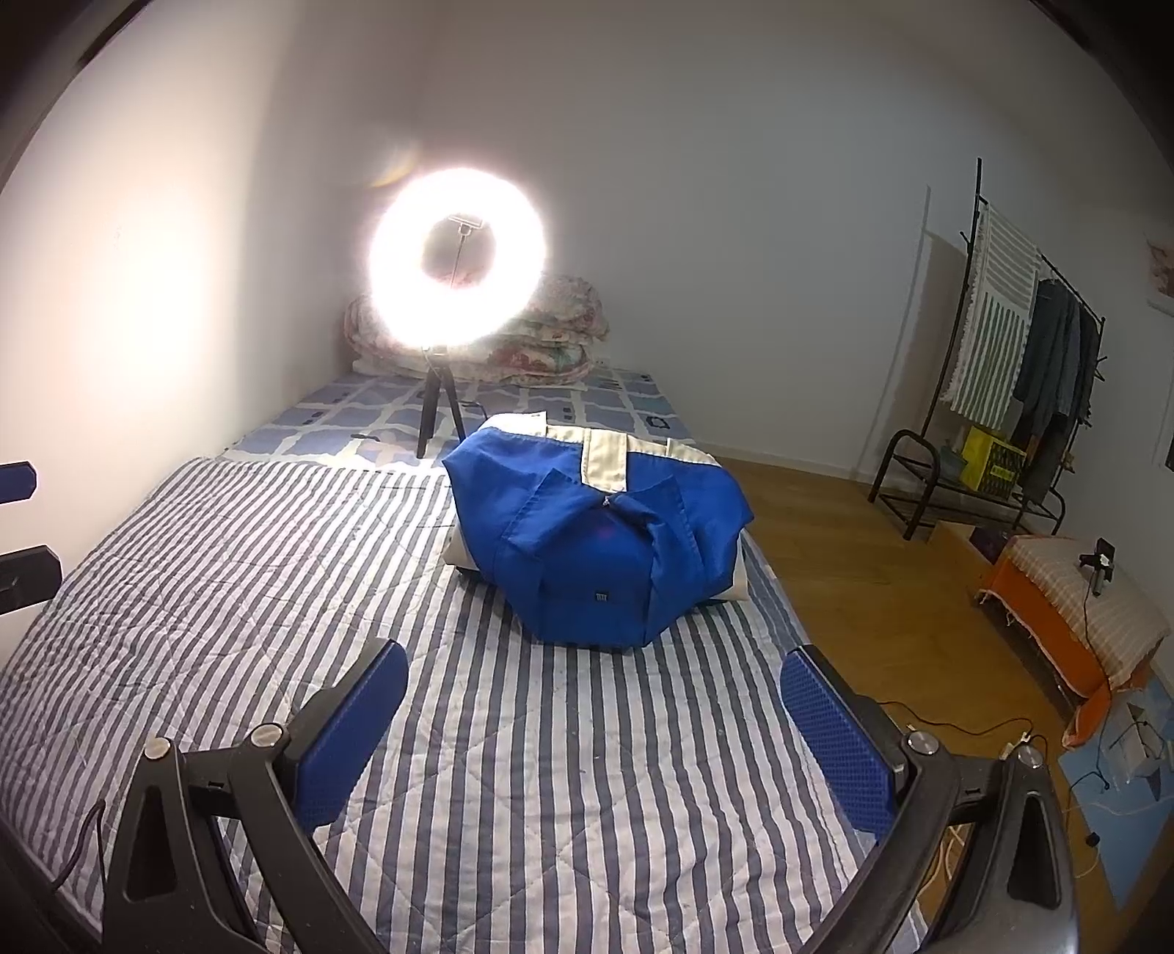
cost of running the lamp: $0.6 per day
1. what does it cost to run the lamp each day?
it costs $0.6 per day.
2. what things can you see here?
a bed with a striped cover, a blue and cream bag, a glowing ring light on a tripod, folded floral bedding, a clothes rack and some cables on the floor.
3. The jacket @ x=594, y=550 width? (Unit: centimetres) Reply in plain English.
The estimated width of the jacket @ x=594, y=550 is 29.0 cm.
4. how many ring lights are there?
just one
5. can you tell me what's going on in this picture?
a gripper with two open jaws is facing a blue and cream bag on a striped bed, with a bright ring light behind it and a clothes rack off to the right.
